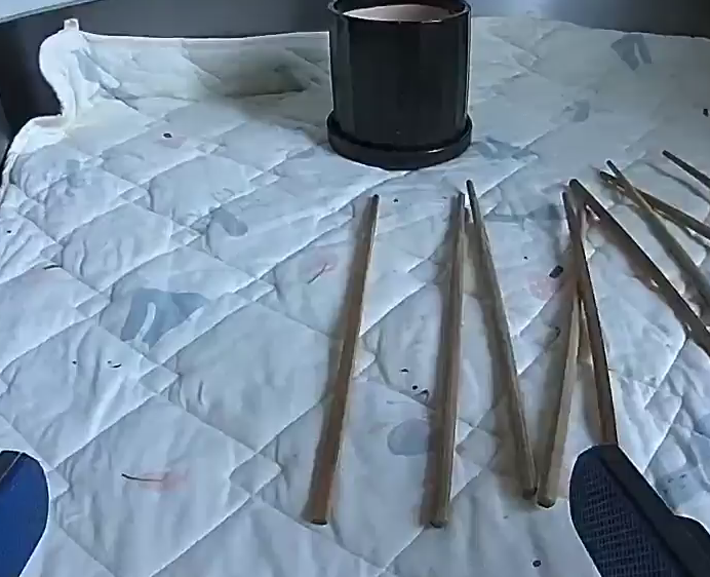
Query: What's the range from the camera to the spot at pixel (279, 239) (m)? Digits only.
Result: 0.39
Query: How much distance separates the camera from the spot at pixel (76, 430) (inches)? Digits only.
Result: 11
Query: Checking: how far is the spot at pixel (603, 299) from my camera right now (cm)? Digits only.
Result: 33
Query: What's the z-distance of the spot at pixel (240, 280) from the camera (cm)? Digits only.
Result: 36
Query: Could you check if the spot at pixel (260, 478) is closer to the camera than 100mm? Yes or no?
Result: No.
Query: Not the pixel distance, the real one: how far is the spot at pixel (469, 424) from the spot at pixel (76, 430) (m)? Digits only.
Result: 0.18
